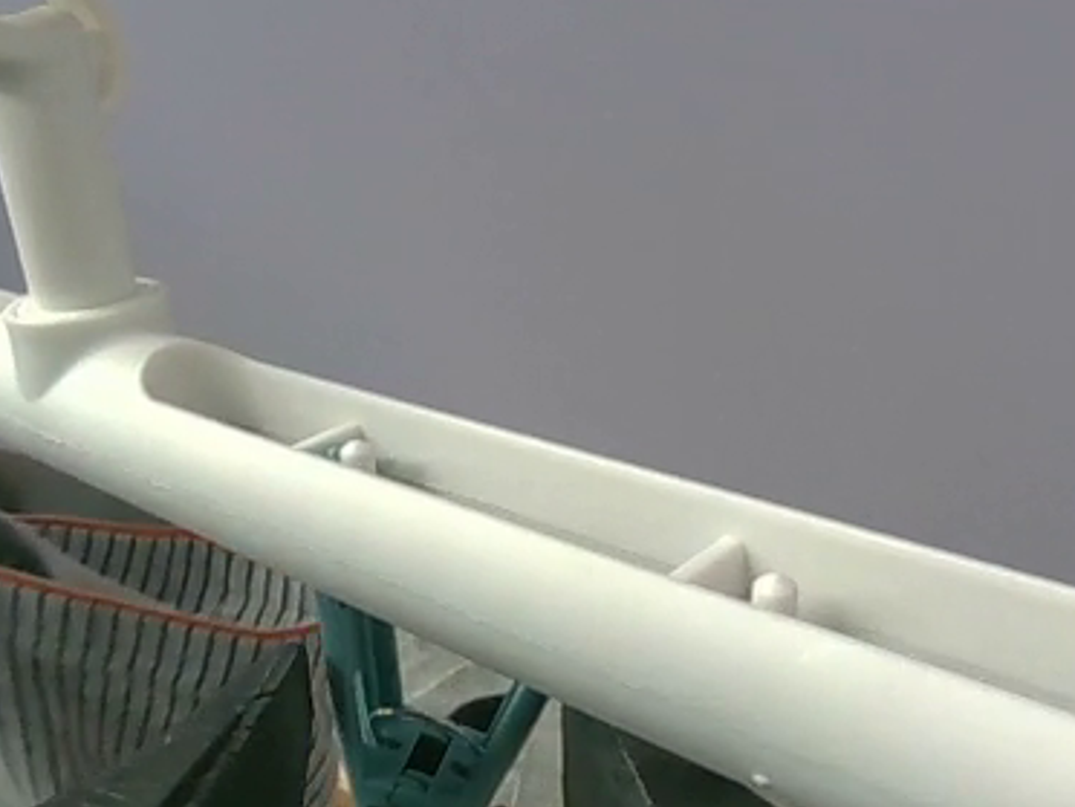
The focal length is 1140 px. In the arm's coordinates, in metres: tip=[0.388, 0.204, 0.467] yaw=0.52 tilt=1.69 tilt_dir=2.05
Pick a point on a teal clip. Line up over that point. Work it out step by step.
Teal clip: pixel (432, 770)
Spot straight below the gripper: (429, 675)
Error right in the image ≈ -0.005 m
Error up in the image ≈ -0.001 m
Image right, in the arm's axes = (cos(yaw), sin(yaw)) = (cos(0.52), sin(0.52)) = (0.868, 0.497)
Image up, in the arm's axes = (-sin(yaw), cos(yaw)) = (-0.497, 0.868)
Move = error right × image right + error up × image up = -0.005 × (0.868, 0.497) + (-0.001) × (-0.497, 0.868) = (-0.004, -0.003) m
New position = tip + move = (0.388, 0.204) + (-0.004, -0.003) = (0.384, 0.201) m
Length of the move = √((-0.004)² + (-0.003)²) = 0.005 m
Lined up before moving (within 0.02 m)? 0.005 < 0.02, so yes
